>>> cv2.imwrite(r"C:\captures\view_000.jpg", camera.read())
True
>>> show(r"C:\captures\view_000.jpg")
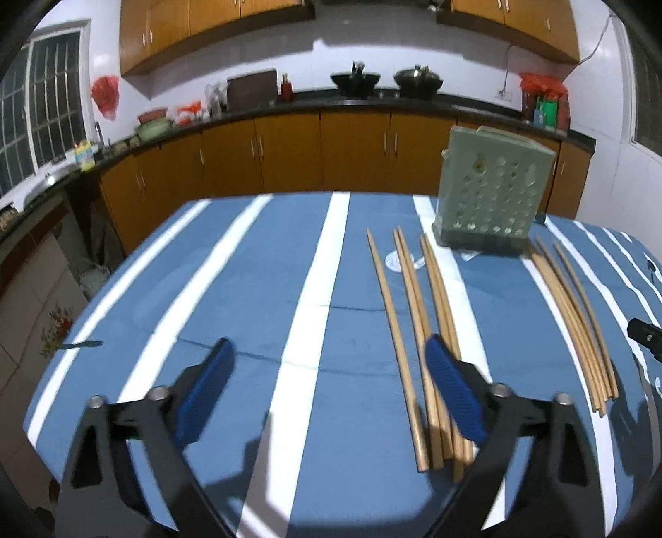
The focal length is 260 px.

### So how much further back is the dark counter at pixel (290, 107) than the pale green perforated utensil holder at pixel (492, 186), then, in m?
0.961 meters.

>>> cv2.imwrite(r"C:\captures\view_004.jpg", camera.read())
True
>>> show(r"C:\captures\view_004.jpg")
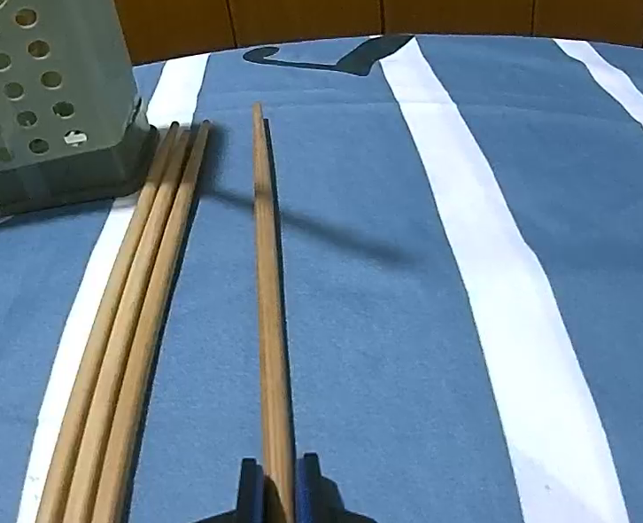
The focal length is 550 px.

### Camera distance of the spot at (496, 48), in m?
0.324 meters.

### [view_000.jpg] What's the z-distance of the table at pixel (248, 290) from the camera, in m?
0.245 meters.

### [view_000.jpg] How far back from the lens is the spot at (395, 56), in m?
1.311 meters.

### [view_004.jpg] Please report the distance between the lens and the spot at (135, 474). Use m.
0.129 meters.

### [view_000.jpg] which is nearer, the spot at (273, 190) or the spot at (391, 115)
The spot at (391, 115).

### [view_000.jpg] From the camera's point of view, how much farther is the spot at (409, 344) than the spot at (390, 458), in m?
0.068 meters.

